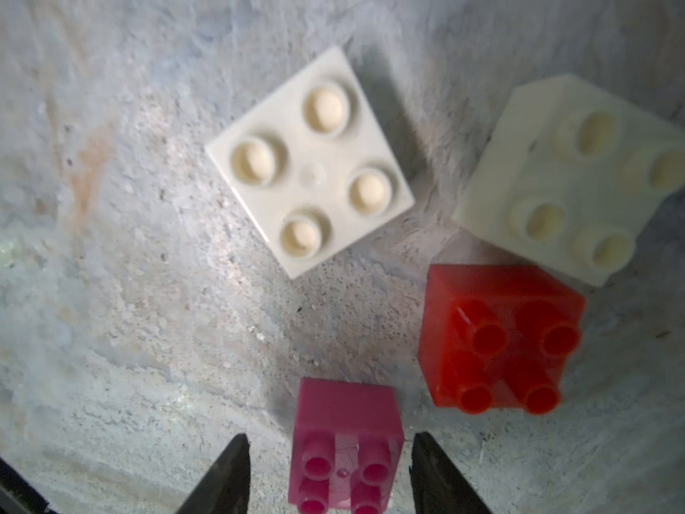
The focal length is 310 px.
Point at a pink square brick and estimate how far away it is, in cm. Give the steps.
Position in the image: (350, 430)
Edge pixels: (293, 446), (399, 457)
Apparent span = √((399 - 293)² + (457 - 446)²) = 107 px
Physical span ≈ 3.0 cm
Depth = focal length · physical span / apparent span = 310 · 3.0 / 107 = 8.7 cm
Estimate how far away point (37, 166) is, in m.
0.080
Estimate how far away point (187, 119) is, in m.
0.075
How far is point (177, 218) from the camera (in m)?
0.084
